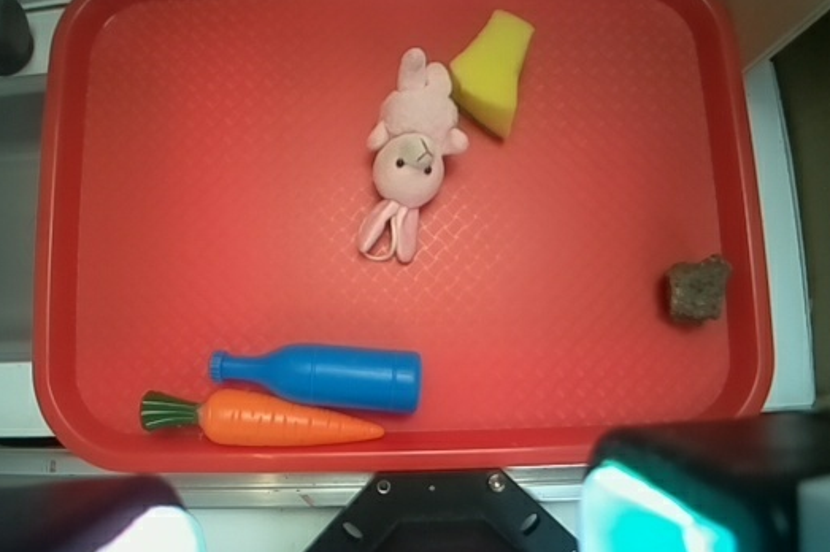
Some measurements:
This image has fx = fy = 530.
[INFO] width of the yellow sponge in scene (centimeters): 3.9
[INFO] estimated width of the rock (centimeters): 3.2
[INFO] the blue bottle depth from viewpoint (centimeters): 26.8
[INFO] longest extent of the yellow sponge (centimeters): 6.2
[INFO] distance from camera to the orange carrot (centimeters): 27.1
